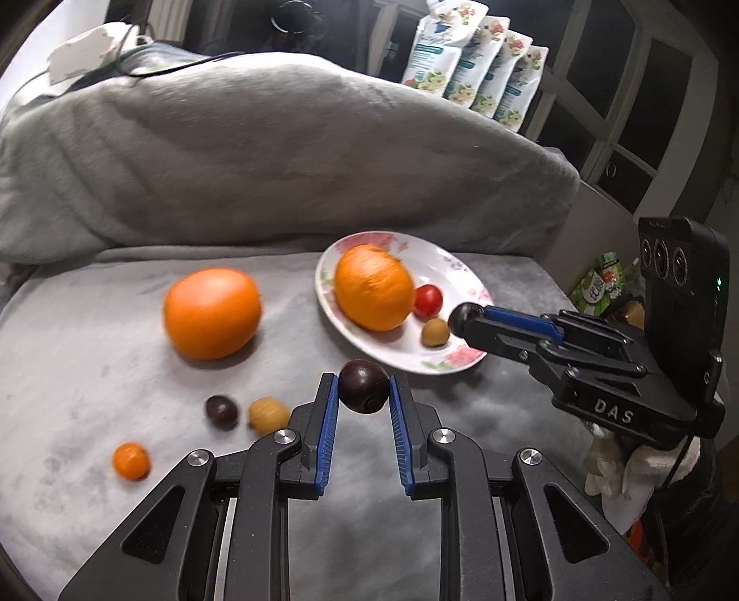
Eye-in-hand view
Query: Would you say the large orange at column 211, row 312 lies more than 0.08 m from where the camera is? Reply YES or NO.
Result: YES
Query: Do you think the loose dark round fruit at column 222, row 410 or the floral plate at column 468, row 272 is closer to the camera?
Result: the loose dark round fruit
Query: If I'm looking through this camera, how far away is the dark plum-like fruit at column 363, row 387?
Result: 0.110 m
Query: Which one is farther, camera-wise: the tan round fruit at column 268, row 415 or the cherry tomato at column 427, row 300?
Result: the cherry tomato
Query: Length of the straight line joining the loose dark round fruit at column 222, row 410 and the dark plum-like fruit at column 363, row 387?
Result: 0.106 m
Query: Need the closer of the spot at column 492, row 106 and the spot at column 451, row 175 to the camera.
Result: the spot at column 451, row 175
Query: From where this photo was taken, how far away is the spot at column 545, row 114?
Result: 1.002 m
